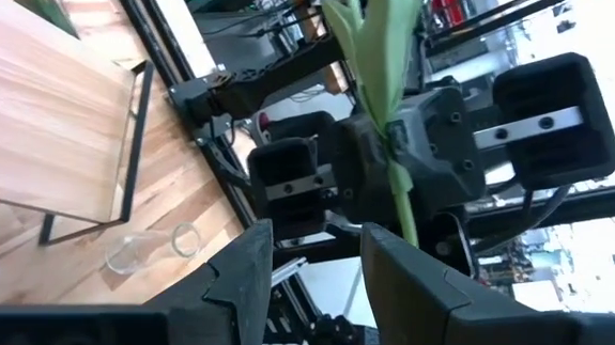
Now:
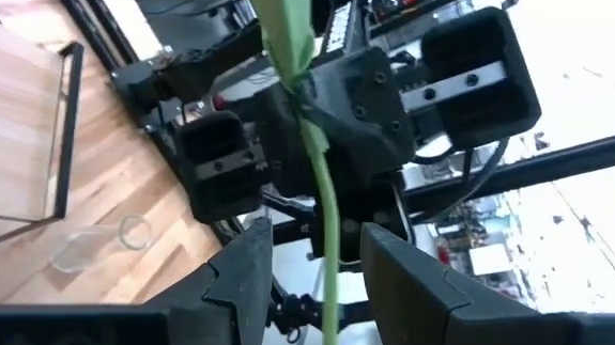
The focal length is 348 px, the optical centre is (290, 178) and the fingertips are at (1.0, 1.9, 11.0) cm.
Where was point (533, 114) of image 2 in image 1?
[613, 160]
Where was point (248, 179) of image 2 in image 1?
[313, 203]
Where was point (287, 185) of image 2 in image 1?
[357, 213]
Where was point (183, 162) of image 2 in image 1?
[254, 182]
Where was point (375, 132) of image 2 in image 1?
[447, 170]
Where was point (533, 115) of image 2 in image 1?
[613, 161]
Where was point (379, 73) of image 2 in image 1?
[455, 113]
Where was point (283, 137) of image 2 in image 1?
[362, 169]
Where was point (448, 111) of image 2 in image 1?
[519, 150]
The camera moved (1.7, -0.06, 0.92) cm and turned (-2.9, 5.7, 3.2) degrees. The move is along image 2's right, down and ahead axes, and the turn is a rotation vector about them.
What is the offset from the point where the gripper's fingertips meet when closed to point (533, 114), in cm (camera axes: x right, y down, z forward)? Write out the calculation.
Same point in image 1: (613, 160)
Lens distortion: too large to triangulate
Depth ≈ 16.0 cm
Right of the camera = (x - centre x) · depth / focal length = (533 - 290) · 16.0 / 348 = 11.2 cm
Down from the camera = (y - centre y) · depth / focal length = (114 - 178) · 16.0 / 348 = -2.9 cm
From the fingertips = (right, down, depth) - fingertips = (11.2, -2.9, 16.0) - (1.0, 1.9, 11.0) = (10.2, -4.8, 5.0) cm
If I closed now, would that point be between the fingertips? no
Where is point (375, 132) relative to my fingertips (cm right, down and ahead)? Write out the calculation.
Same point in image 1: (447, 170)
Lens distortion: small
Corrected for the turn = (447, 170) rotated by (2.9, -5.7, -3.2) degrees = (406, 145)
Shift in x = 406 - 375 = 31 px
Pixels from centre = 406 - 290 = 116 px
Depth = (focal length · move right - pixels from centre · move ahead) / shift = (348 · 1.7 - 116 · 0.92) / 31 = (591.6 - 106.72) / 31 = 484.88 / 31 = 15.6 cm
Right of the camera = (x - centre x) · depth / focal length = (375 - 290) · 15.6 / 348 = 3.8 cm
Down from the camera = (y - centre y) · depth / focal length = (132 - 178) · 15.6 / 348 = -2.1 cm
From the fingertips = (right, down, depth) - fingertips = (3.8, -2.1, 15.6) - (1.0, 1.9, 11.0) = (2.8, -4.0, 4.6) cm
If I closed now, would that point be between the fingertips? no
